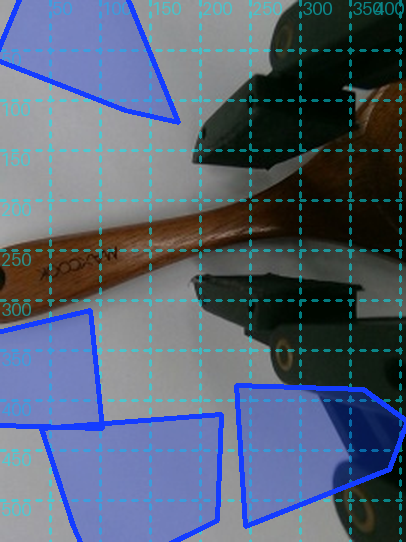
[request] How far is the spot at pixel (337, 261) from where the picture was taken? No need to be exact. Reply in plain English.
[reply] About 11 cm from the camera.
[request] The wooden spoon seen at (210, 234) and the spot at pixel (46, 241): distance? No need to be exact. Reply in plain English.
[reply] I get 5 cm.
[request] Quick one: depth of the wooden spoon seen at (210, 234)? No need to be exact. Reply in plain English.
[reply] Estimated at 10 cm.
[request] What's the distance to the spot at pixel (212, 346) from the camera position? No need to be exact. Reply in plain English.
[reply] Approximately 12 cm.
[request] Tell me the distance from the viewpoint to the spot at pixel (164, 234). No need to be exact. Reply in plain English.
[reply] It's roughly 10 cm from the lens.
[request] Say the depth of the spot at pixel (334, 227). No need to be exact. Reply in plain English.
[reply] It's about 10 cm away.
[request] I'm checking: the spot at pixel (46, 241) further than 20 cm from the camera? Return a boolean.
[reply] False
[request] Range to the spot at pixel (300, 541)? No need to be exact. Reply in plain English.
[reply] Around 11 cm.
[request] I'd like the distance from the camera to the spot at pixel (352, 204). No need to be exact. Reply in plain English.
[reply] I'd say 10 cm.
